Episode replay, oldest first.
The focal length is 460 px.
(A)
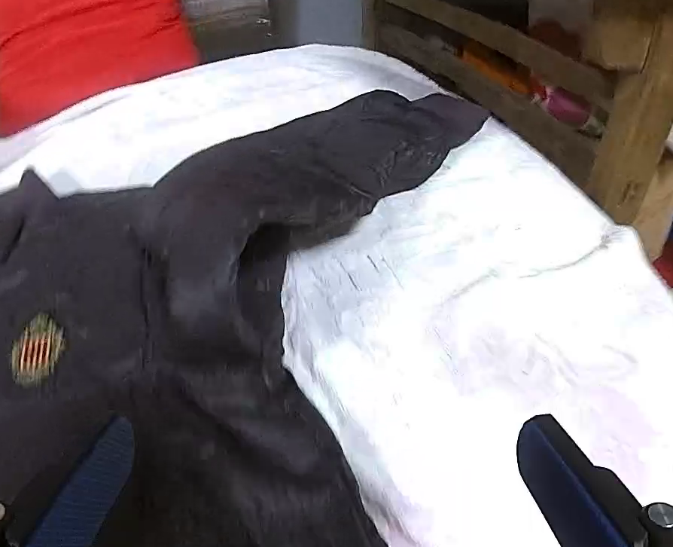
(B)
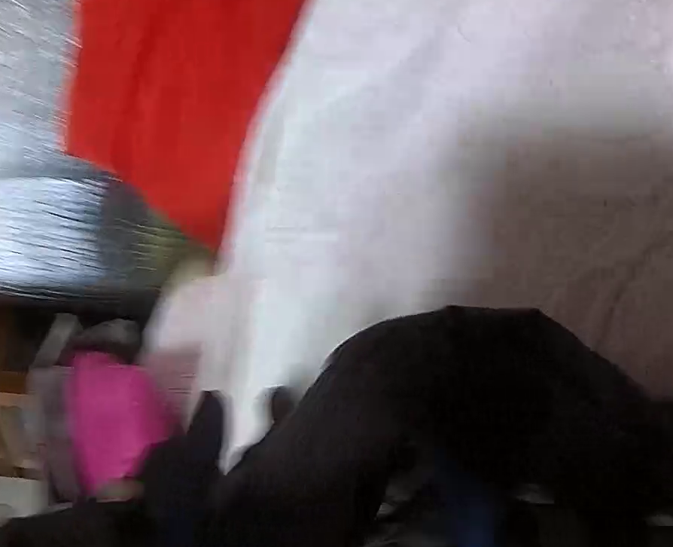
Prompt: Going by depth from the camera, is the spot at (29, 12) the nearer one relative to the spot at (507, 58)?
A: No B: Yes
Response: A

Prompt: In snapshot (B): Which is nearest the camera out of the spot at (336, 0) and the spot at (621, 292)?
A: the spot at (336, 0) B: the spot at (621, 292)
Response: B

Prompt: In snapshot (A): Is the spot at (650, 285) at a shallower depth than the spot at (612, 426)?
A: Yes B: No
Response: B

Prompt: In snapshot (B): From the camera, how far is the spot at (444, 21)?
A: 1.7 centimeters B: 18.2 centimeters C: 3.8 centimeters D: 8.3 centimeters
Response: B

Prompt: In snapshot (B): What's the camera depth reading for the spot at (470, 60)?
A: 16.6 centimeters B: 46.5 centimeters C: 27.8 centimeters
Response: A

